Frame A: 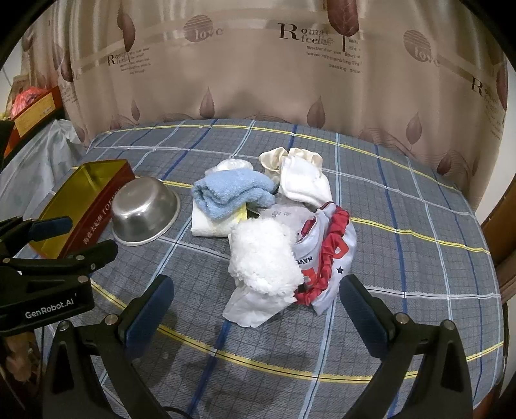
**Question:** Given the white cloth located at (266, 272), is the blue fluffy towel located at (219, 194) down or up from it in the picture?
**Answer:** up

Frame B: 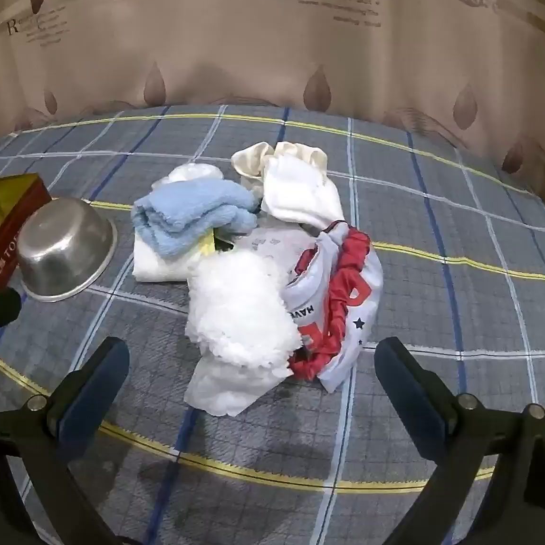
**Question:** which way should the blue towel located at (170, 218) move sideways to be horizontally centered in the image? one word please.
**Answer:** right

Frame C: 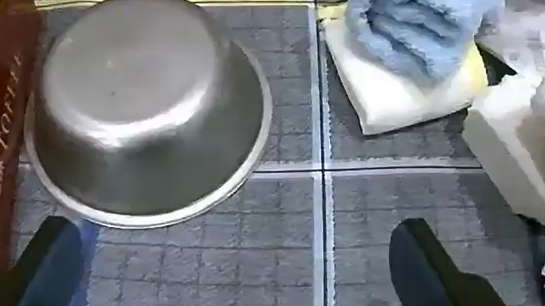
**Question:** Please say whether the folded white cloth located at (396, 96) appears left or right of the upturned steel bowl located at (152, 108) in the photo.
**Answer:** right

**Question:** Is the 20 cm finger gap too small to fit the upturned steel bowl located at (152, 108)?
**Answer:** no

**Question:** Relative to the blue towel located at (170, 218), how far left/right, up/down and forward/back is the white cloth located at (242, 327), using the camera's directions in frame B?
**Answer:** right 5.4 cm, down 6.3 cm and back 6.1 cm

